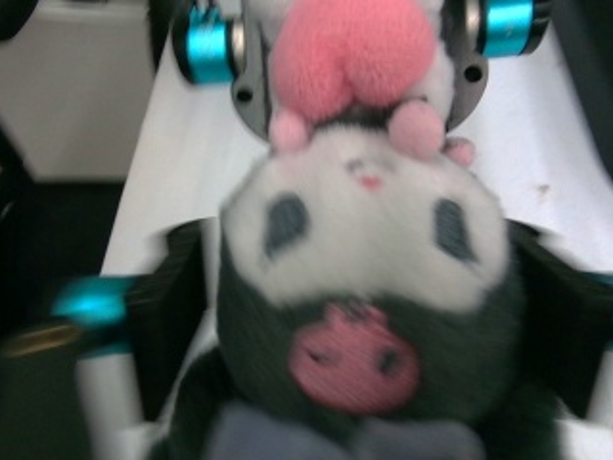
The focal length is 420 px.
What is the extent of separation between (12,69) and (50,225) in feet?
3.887

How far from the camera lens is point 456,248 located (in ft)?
0.244

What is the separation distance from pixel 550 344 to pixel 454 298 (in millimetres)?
21

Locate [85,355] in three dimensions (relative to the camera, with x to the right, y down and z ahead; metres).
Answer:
(-0.032, 0.018, 0.060)

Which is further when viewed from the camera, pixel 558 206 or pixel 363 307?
pixel 558 206

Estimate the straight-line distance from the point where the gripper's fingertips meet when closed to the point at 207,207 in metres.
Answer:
0.161

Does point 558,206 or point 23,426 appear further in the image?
point 558,206

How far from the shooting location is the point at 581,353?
0.070m

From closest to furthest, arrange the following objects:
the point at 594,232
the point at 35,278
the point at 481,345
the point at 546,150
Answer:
the point at 481,345 < the point at 594,232 < the point at 546,150 < the point at 35,278

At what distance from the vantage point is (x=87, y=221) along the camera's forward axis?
0.457 meters

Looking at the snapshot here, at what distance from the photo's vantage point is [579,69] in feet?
1.043

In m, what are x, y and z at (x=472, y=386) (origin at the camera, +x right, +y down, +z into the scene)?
(0.030, 0.028, 0.075)

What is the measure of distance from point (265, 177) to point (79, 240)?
425mm

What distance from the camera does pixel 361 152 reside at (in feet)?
0.261

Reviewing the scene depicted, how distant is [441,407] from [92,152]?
124.1cm

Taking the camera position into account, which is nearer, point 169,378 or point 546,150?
point 169,378

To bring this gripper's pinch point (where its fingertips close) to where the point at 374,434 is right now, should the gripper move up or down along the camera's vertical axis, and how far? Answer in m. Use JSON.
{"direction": "down", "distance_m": 0.030}

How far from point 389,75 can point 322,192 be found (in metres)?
0.024

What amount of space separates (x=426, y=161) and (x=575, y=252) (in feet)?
0.697

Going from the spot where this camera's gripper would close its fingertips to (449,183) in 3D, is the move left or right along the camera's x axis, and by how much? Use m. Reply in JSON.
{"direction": "right", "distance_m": 0.019}

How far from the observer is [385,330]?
74 millimetres

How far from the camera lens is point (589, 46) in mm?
330

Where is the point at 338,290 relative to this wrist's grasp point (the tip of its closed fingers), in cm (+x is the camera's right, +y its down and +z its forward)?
(-0.2, 0.4, -3.8)

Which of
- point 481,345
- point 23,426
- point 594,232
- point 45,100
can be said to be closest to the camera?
point 23,426

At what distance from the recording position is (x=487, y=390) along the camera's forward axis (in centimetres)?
7.7

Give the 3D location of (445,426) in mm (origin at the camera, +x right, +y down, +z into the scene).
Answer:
(25, 36, 76)

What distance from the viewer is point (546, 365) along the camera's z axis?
7.8 cm
